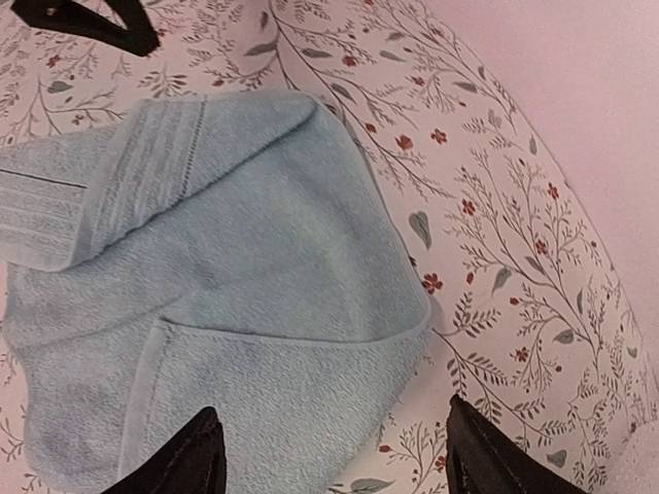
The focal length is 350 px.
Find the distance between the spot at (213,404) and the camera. 0.201 m.
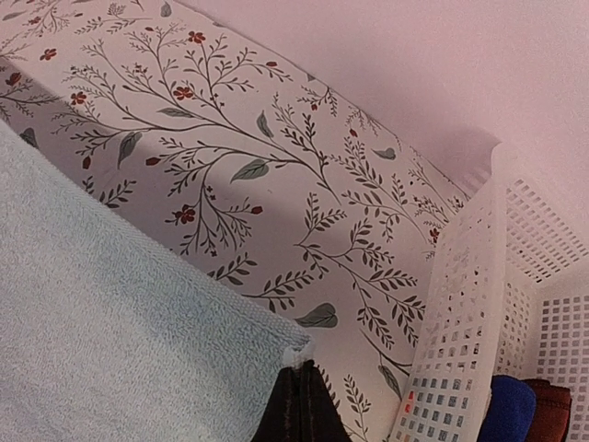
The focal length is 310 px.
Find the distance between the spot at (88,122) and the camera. 0.197 m.
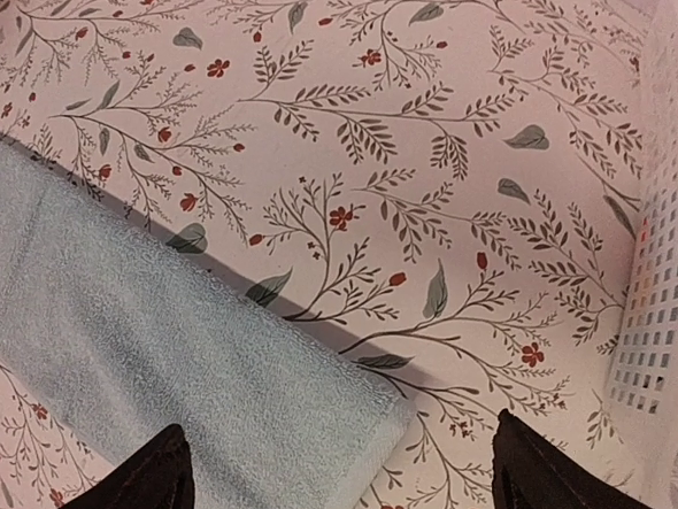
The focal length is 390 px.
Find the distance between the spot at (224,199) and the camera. 0.231 m.
